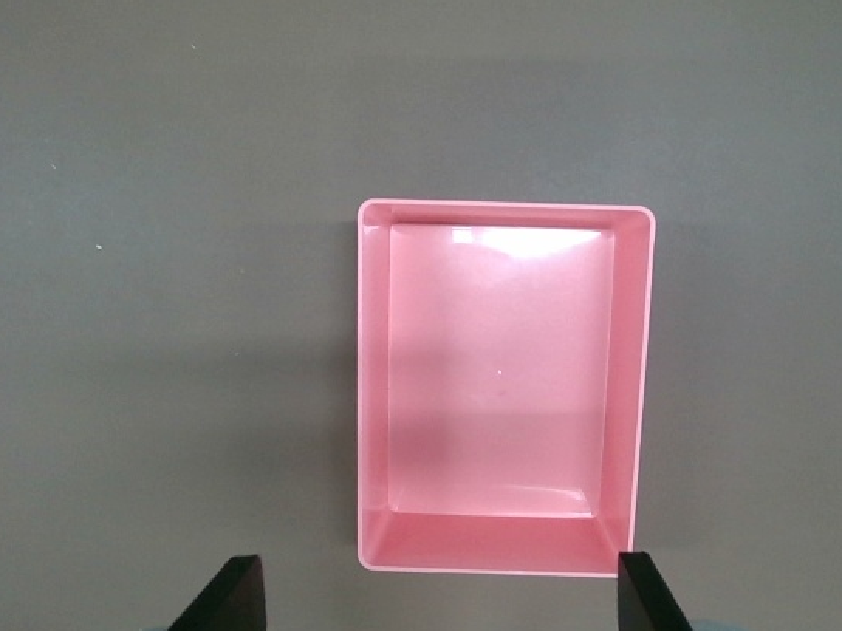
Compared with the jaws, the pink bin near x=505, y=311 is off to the right.
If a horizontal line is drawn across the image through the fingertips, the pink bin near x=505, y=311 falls above it.
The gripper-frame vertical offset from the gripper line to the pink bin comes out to 43 millimeters up.
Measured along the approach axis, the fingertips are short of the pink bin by 436 millimeters.
